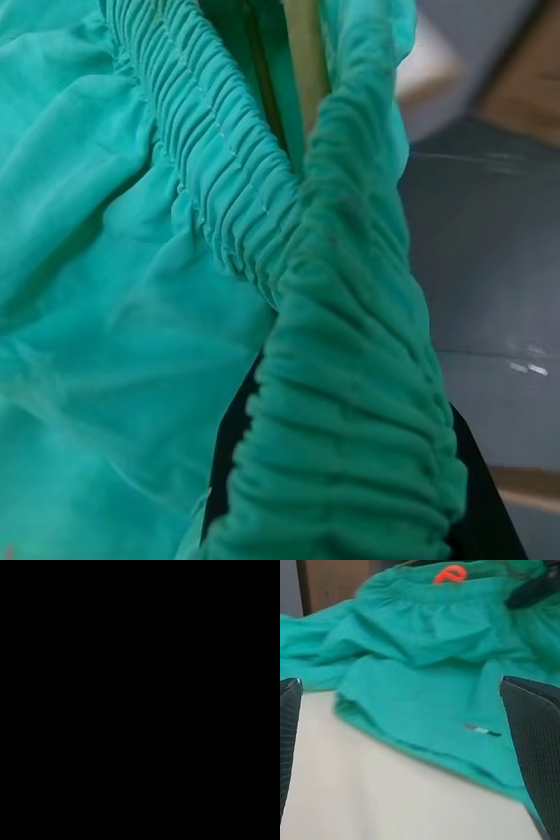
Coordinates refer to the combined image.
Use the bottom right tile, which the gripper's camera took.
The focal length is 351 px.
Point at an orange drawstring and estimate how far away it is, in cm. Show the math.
Position in the image: (448, 575)
Edge pixels: (438, 574), (466, 573)
Apparent size = √((466 - 438)² + (574 - 573)²) = 28 px
Real size ≈ 3.7 cm
Depth = focal length · real size / apparent size = 351 · 3.7 / 28 = 46.4 cm
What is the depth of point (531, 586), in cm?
39.3
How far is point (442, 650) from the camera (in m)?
0.422
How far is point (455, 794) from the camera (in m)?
0.278
